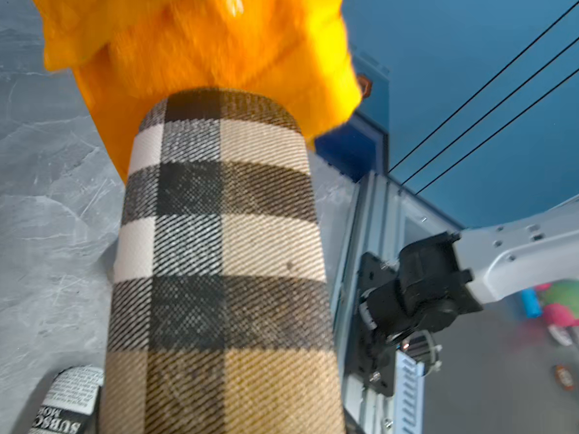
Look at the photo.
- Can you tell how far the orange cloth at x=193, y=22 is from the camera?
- about 11.0 cm
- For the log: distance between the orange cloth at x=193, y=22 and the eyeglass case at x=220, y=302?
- about 8.9 cm
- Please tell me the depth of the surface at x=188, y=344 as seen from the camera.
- about 6.9 cm
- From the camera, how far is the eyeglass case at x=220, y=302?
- about 7.6 cm
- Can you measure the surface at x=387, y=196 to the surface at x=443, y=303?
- about 32.8 cm
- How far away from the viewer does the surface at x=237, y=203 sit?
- about 8.9 cm
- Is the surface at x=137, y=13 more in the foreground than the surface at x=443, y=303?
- yes
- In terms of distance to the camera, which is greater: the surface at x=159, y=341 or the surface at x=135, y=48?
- the surface at x=135, y=48
